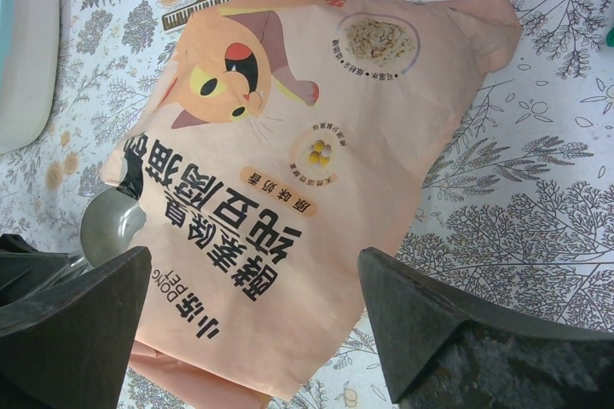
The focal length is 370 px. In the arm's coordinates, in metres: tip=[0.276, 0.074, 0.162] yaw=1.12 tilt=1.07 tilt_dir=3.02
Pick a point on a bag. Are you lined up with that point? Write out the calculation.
Bag: pixel (311, 98)
Where the gripper would land if it went straight down: (308, 251)
Error right in the image ≈ -0.003 m
Error up in the image ≈ 0.092 m
Image right, in the arm's axes = (cos(yaw), sin(yaw)) = (cos(1.12), sin(1.12)) = (0.436, 0.900)
Image up, in the arm's axes = (-sin(yaw), cos(yaw)) = (-0.900, 0.436)
Move = error right × image right + error up × image up = -0.003 × (0.436, 0.900) + 0.092 × (-0.900, 0.436) = (-0.084, 0.037) m
New position = tip + move = (0.276, 0.074) + (-0.084, 0.037) = (0.192, 0.111) m
Length of the move = √((-0.084)² + 0.037²) = 0.092 m
Lined up (within 0.02 m)? 0.092 ≥ 0.02, so no
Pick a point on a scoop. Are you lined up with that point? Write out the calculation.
Scoop: pixel (112, 217)
Where the gripper would land if it went straight down: (308, 251)
Error right in the image ≈ -0.200 m
Error up in the image ≈ 0.030 m
Image right, in the arm's axes = (cos(yaw), sin(yaw)) = (cos(1.12), sin(1.12)) = (0.436, 0.900)
Image up, in the arm's axes = (-sin(yaw), cos(yaw)) = (-0.900, 0.436)
Move = error right × image right + error up × image up = -0.200 × (0.436, 0.900) + 0.030 × (-0.900, 0.436) = (-0.114, -0.167) m
New position = tip + move = (0.276, 0.074) + (-0.114, -0.167) = (0.162, -0.093) m
Length of the move = √((-0.114)² + (-0.167)²) = 0.202 m
Lined up (within 0.02 m)? 0.202 ≥ 0.02, so no
